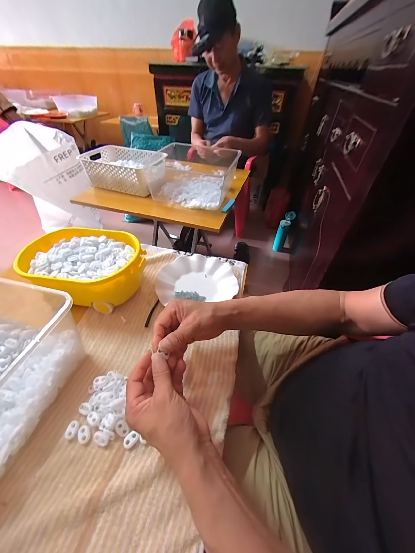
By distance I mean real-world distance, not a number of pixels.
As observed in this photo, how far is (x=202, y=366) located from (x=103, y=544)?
0.22 meters

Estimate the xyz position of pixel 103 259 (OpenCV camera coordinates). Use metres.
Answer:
(-0.217, -0.035, 0.451)

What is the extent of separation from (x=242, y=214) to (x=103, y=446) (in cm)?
145.2

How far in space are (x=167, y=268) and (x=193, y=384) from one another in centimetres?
27.1

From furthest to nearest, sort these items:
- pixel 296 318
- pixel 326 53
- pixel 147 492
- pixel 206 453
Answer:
pixel 326 53
pixel 296 318
pixel 147 492
pixel 206 453

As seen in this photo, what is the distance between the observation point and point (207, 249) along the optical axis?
53.92 inches

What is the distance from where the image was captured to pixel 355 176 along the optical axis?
1.698ft

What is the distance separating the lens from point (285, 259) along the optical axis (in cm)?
143.3

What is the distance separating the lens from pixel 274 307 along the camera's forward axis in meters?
0.38

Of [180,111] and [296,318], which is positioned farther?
[180,111]

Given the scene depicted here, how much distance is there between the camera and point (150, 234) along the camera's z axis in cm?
142.7

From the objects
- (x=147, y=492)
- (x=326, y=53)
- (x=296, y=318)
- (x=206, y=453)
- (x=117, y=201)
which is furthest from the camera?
(x=326, y=53)

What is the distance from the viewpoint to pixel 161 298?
0.47 metres

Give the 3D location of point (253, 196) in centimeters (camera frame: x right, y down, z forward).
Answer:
(39.2, -69.0, 186.1)

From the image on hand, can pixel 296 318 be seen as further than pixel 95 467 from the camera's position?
Yes

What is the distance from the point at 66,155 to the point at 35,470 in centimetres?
133.3

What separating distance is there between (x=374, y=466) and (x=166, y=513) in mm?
240

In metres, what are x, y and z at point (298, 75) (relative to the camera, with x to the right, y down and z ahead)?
(0.598, -1.319, 1.417)

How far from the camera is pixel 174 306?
0.34 metres

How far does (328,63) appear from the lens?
1248mm

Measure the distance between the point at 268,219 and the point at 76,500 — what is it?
1.66m

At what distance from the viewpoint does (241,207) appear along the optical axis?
59.39 inches

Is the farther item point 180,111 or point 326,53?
point 180,111
